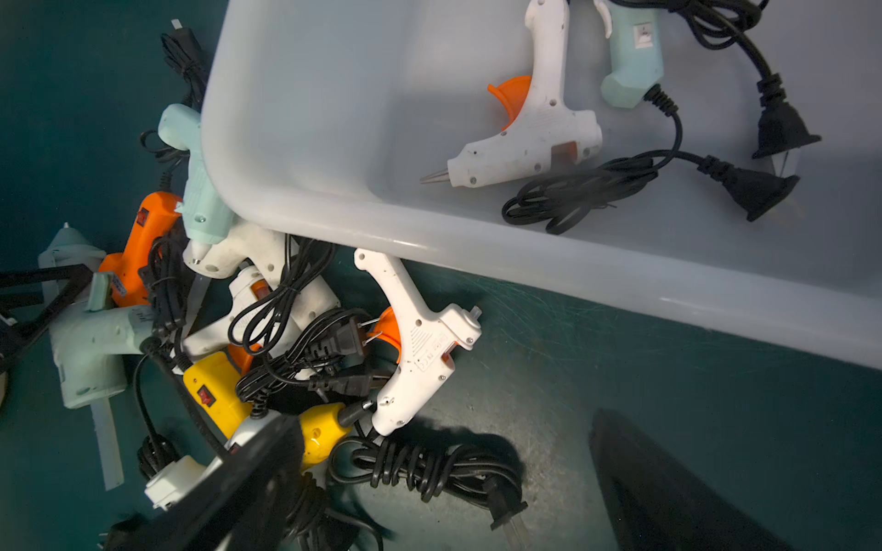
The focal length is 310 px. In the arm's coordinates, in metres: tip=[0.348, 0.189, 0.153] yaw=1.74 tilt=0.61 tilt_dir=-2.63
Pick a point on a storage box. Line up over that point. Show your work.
Storage box: pixel (477, 248)
Spot straight below the gripper: (489, 359)
Gap right in the picture ~ 0.005 m, ignoring height (the point only appears left of the landing spot because of the viewpoint)
Gap up in the picture ~ 0.059 m
Picture right, in the arm's axes = (cos(yaw), sin(yaw)) = (cos(1.74), sin(1.74)) = (-0.168, 0.986)
Picture up, in the arm's axes = (-sin(yaw), cos(yaw)) = (-0.986, -0.168)
Move = gap right * picture right + gap up * picture up = 0.005 * (-0.168, 0.986) + 0.059 * (-0.986, -0.168) = (-0.059, -0.005) m
Target = tip + move = (0.348, 0.189) + (-0.059, -0.005) = (0.289, 0.184) m
Distance to move = sqrt((-0.059)**2 + (-0.005)**2) = 0.059 m
Lined up already (within 0.02 m)? 0.059 >= 0.02, so no
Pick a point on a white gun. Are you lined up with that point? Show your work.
White gun: pixel (530, 137)
Spot straight below the gripper: (489, 359)
Gap right in the picture ~ 0.031 m
Gap up in the picture ~ 0.144 m
Picture right, in the arm's axes = (cos(yaw), sin(yaw)) = (cos(1.74), sin(1.74)) = (-0.168, 0.986)
Picture up, in the arm's axes = (-sin(yaw), cos(yaw)) = (-0.986, -0.168)
Move = gap right * picture right + gap up * picture up = 0.031 * (-0.168, 0.986) + 0.144 * (-0.986, -0.168) = (-0.147, 0.006) m
Target = tip + move = (0.348, 0.189) + (-0.147, 0.006) = (0.201, 0.195) m
Distance to move = sqrt((-0.147)**2 + 0.006**2) = 0.147 m
Lined up (within 0.02 m)? 0.147 >= 0.02, so no
